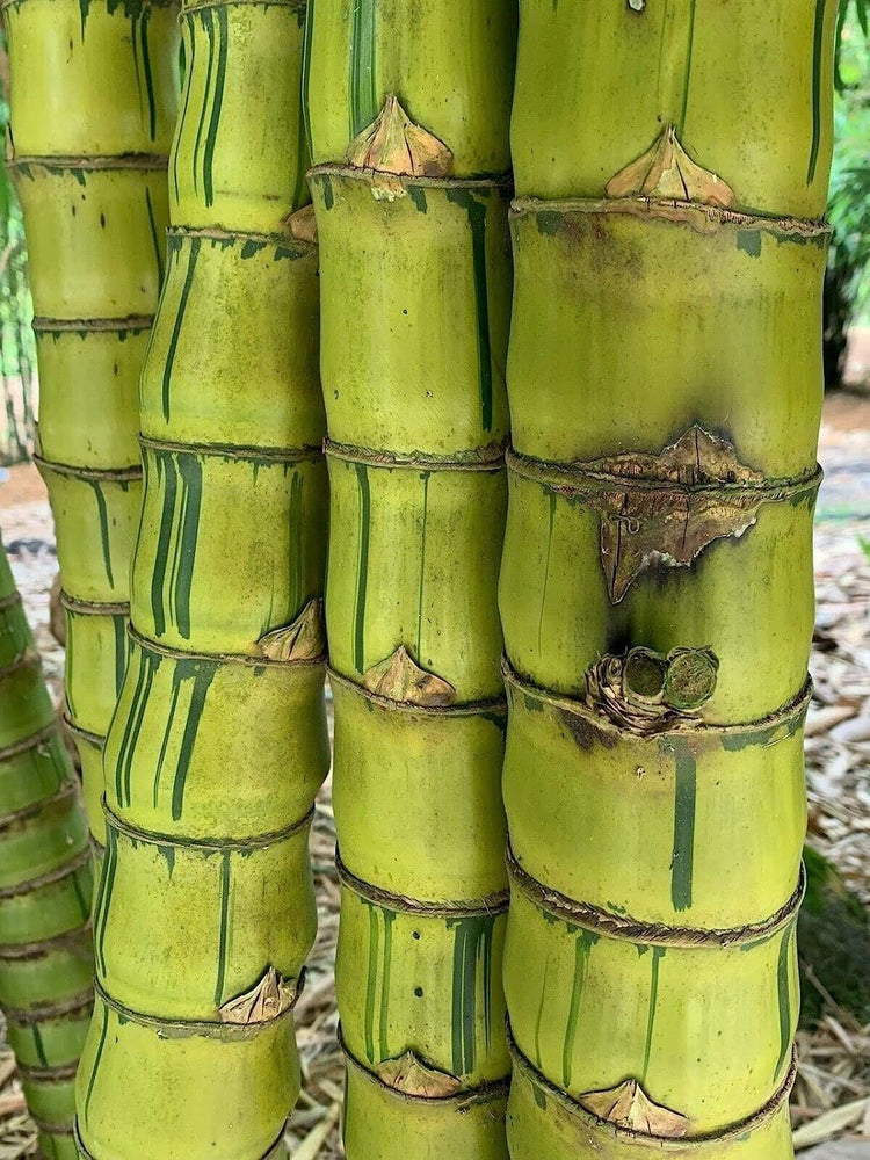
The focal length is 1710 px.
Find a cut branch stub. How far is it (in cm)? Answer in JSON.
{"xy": [651, 688], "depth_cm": 43.9}
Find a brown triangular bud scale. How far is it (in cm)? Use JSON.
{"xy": [671, 176], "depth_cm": 42.2}
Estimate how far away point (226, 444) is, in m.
0.552
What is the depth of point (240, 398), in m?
0.549
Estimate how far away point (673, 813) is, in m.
0.462
